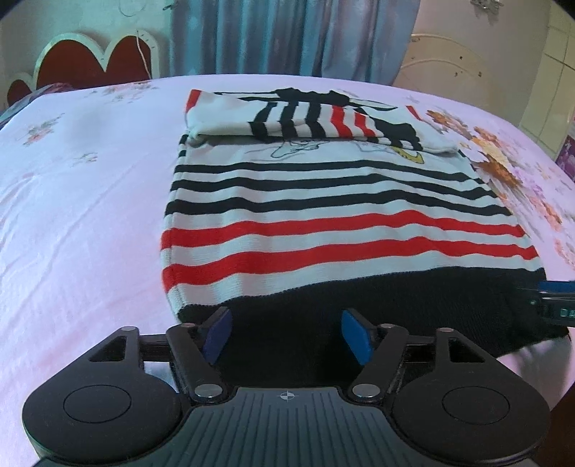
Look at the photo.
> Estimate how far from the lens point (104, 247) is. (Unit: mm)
185 mm
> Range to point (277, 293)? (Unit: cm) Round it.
17 cm
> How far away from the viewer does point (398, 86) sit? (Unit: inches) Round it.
61 in
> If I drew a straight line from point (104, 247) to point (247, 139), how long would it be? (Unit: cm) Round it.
22 cm
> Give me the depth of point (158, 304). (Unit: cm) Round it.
16 cm
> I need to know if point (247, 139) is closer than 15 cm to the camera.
nope
